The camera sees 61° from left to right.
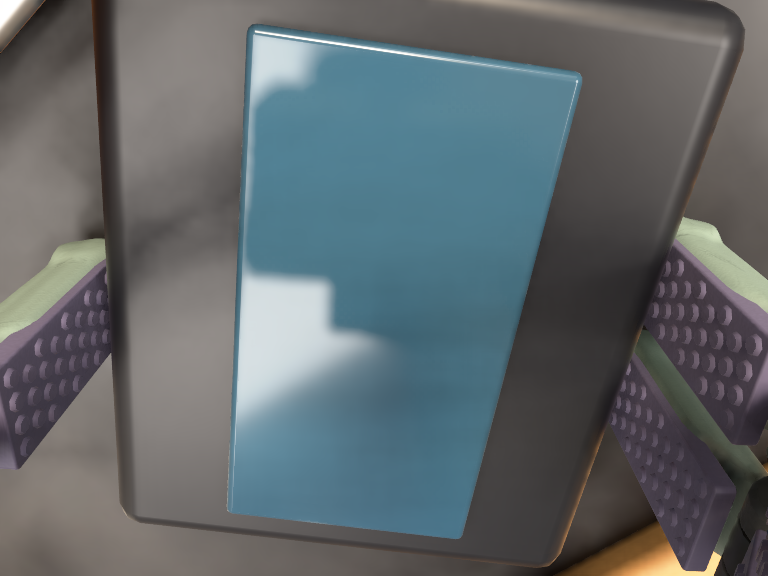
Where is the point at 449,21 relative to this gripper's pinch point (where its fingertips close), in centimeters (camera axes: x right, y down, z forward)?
(1.1, -4.4, -3.5)

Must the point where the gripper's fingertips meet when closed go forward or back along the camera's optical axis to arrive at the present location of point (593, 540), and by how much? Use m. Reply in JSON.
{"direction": "forward", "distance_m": 0.039}

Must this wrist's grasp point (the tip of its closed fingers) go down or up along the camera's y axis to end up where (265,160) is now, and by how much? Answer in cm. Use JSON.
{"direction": "up", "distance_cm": 2.5}

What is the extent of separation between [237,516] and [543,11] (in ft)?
0.373

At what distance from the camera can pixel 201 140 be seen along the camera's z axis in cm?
10.3

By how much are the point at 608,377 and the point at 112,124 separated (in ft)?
0.319

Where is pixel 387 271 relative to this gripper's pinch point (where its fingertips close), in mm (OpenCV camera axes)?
(2, -8, -21)

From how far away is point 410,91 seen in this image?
97mm

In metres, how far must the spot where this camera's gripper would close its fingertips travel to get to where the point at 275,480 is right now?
0.039

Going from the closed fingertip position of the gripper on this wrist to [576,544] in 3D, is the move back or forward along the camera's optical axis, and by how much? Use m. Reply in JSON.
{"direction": "forward", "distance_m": 0.040}

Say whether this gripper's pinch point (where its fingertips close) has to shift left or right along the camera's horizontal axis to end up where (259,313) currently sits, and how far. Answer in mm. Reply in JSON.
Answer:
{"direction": "left", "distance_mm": 20}

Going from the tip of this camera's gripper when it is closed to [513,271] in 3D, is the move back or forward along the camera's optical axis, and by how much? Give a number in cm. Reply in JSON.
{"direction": "back", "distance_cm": 2.1}

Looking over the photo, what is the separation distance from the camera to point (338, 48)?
0.309ft

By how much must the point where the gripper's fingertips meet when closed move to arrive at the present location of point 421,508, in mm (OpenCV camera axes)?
(9, 40, 3)

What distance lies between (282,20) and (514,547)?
11.5cm

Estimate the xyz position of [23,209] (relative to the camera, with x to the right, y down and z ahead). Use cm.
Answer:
(-7.3, -1.6, 13.1)

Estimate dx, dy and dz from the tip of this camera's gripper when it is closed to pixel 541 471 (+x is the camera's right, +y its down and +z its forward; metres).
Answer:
(0.034, 0.032, 0.002)

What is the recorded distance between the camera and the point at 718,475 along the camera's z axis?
0.328 ft

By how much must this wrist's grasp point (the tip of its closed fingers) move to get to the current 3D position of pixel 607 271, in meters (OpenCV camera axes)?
(0.040, -0.008, -0.018)

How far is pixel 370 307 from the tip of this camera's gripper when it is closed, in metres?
0.018
